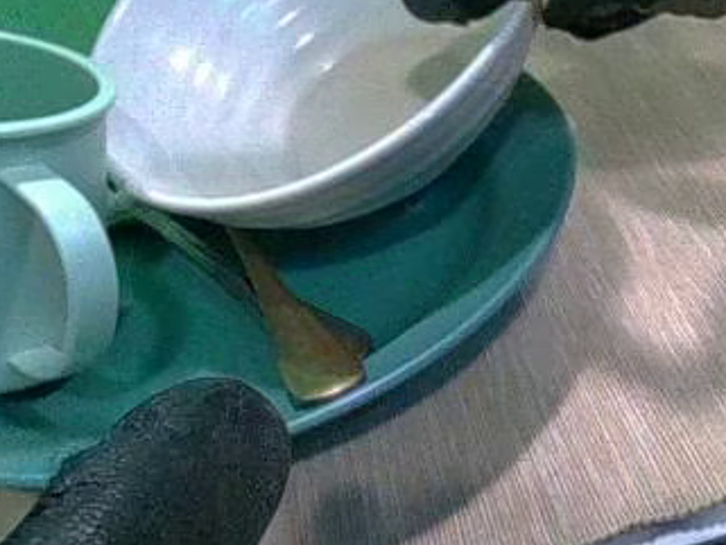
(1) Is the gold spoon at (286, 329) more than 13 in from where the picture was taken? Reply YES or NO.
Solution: NO
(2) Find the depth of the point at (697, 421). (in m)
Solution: 0.225 m from the camera.
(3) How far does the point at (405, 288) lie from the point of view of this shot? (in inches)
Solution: About 10.8 in.
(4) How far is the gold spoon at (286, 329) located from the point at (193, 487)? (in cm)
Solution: The distance is about 16.6 cm.
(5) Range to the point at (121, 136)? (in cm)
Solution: Maybe 28.8 cm.
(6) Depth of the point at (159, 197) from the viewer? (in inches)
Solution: Its depth is about 10.4 in.
